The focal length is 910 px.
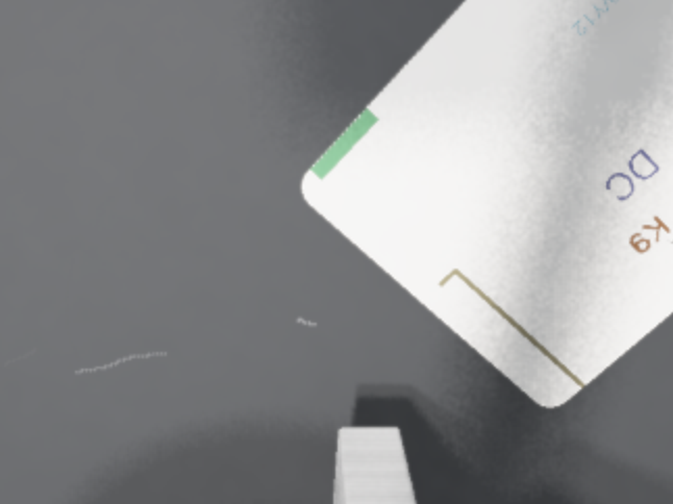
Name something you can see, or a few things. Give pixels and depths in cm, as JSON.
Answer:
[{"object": "card", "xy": [649, 88], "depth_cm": 12.5}]

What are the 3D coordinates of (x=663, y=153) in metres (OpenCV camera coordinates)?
(0.044, -0.013, 0.129)

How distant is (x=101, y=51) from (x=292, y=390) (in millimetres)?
57

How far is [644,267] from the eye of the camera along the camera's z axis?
0.440 feet

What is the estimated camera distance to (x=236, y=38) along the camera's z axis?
122 millimetres

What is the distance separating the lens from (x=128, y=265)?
5.18 inches

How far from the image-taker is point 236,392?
13.9 cm

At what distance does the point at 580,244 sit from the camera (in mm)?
133

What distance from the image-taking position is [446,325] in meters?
0.137

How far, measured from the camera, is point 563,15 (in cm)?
12.2

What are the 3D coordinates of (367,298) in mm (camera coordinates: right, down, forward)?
(5, 7, 135)

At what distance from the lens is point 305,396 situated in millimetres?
140
